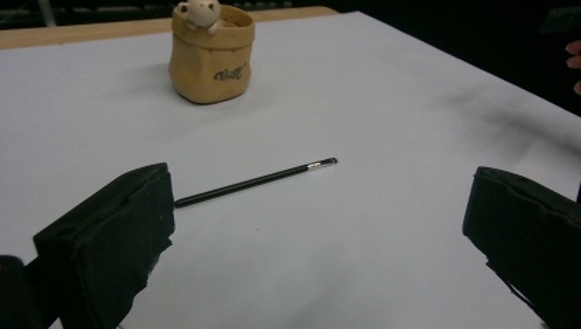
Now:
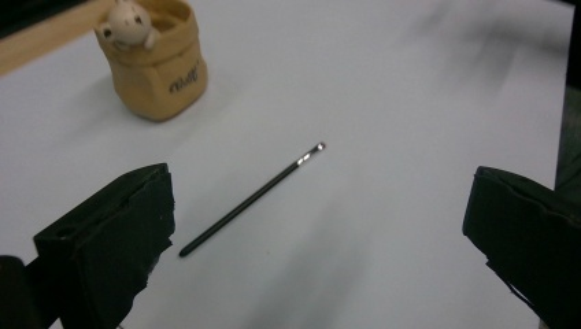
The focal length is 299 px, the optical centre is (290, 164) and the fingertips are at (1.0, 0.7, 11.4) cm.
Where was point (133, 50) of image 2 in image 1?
[198, 30]
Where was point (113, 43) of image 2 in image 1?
[184, 21]
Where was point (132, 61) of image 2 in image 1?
[193, 40]
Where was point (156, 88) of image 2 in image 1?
[204, 70]
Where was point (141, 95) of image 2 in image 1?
[189, 72]
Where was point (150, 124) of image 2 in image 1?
[187, 103]
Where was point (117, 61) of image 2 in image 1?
[181, 38]
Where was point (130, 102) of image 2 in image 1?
[177, 78]
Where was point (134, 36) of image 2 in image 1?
[203, 19]
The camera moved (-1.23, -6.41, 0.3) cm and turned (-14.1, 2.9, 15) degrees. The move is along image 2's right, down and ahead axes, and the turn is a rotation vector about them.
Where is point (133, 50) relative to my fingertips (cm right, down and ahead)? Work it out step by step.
Same point in image 1: (198, 30)
Lens distortion: small
With the camera's turn undone = (198, 30) rotated by (14.1, -2.9, -15) degrees = (118, -37)
Parallax in y = -37 - 50 = -87 px
Pixels from centre = -37 - 164 = -201 px
Depth = (focal length * move down - pixels from centre * move ahead) / parallax = (299 * (-6.41) - (-201) * 0.3) / (-87) = (-1916.59 - (-60.3)) / (-87) = -1856.29 / (-87) = 21.3 cm
Right of the camera ≈ -11.3 cm
Down from the camera ≈ -8.3 cm
From the fingertips = (right, down, depth) - fingertips = (-11.3, -8.3, 21.3) - (1.0, 0.7, 11.4) = (-12.3, -9.0, 9.9) cm
Would closing now pinch that exact spot? no
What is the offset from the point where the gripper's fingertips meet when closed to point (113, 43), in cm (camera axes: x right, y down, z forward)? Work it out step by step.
Same point in image 1: (184, 21)
Lens distortion: small
With the camera's turn undone = (184, 21) rotated by (14.1, -2.9, -15) degrees = (98, -45)
Parallax in y = -45 - 43 = -88 px
Pixels from centre = -45 - 164 = -209 px
Depth = (focal length * move down - pixels from centre * move ahead) / parallax = (299 * (-6.41) - (-209) * 0.3) / (-88) = (-1916.59 - (-62.7)) / (-88) = -1853.89 / (-88) = 21.1 cm
Right of the camera ≈ -12.7 cm
Down from the camera ≈ -8.7 cm
From the fingertips = (right, down, depth) - fingertips = (-12.7, -8.7, 21.1) - (1.0, 0.7, 11.4) = (-13.7, -9.4, 9.7) cm
Would closing now pinch that exact spot? no
